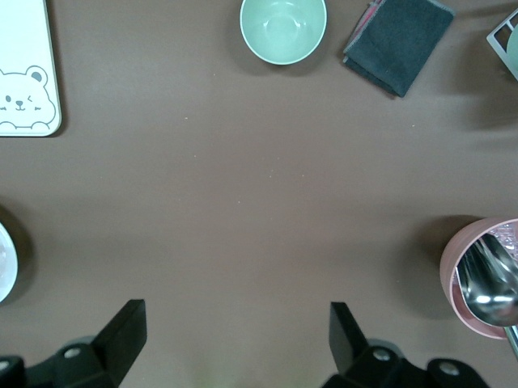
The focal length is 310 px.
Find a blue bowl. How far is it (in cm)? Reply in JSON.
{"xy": [283, 30], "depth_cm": 48.0}
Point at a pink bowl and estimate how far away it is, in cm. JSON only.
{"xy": [463, 240], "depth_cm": 47.4}
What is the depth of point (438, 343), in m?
0.596
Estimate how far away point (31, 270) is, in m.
0.584
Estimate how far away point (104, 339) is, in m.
0.114
